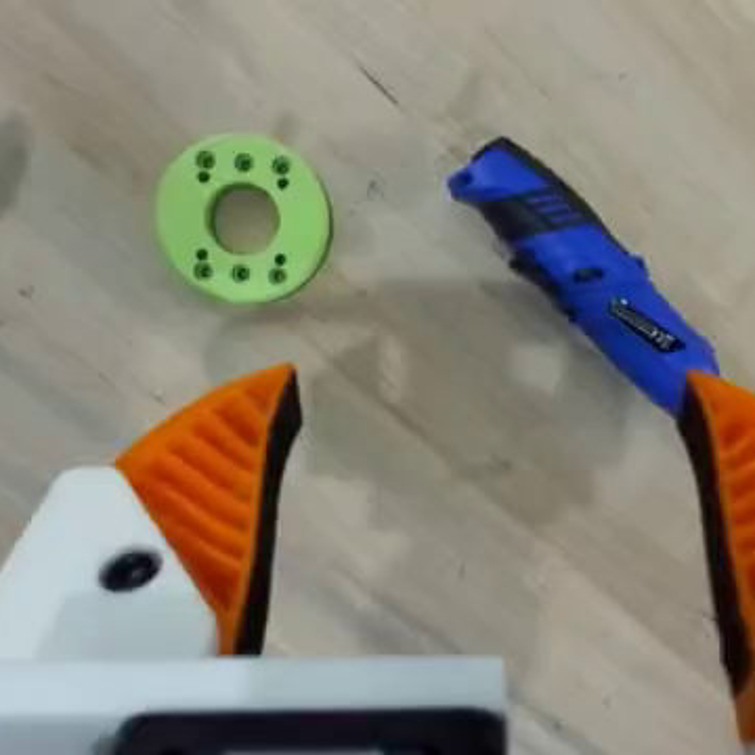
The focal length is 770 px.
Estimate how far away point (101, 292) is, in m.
0.414
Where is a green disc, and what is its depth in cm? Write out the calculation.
Position in the image: (244, 221)
Endpoints: (158, 219), (328, 219)
Size in pixels = 328 - 158 = 170 px
Physical size ≈ 8.7 cm
Depth = focal length × physical size / size in pixels = 770 × 8.7 / 170 = 39.4 cm
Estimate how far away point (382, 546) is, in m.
0.456
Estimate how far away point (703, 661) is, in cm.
50.5
